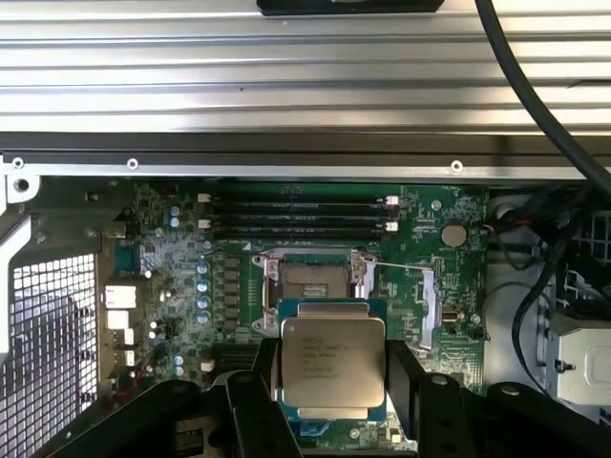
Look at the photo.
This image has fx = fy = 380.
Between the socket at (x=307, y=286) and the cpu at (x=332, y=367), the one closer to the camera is the cpu.
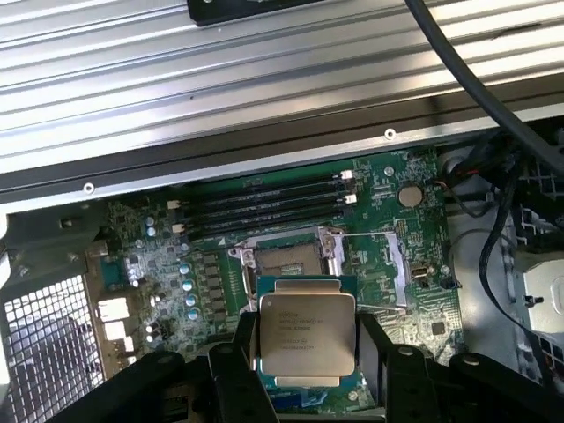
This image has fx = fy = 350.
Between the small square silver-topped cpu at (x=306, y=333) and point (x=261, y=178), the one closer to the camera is the small square silver-topped cpu at (x=306, y=333).
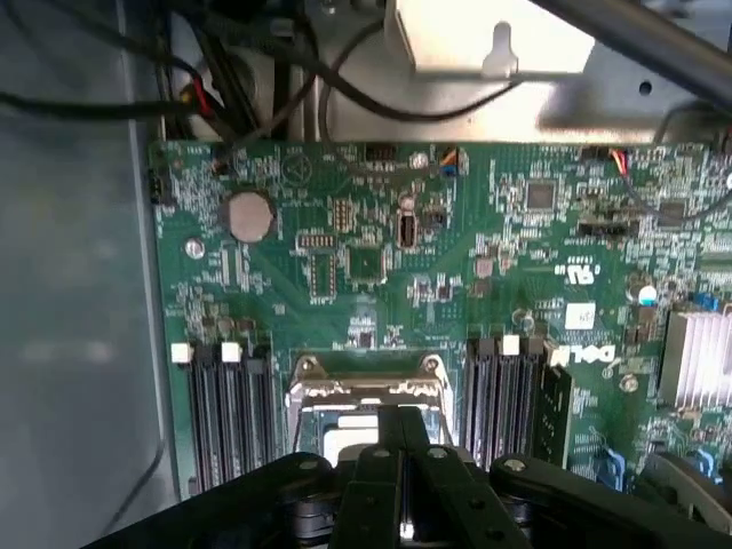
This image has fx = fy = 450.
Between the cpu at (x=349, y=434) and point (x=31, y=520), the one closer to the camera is point (x=31, y=520).
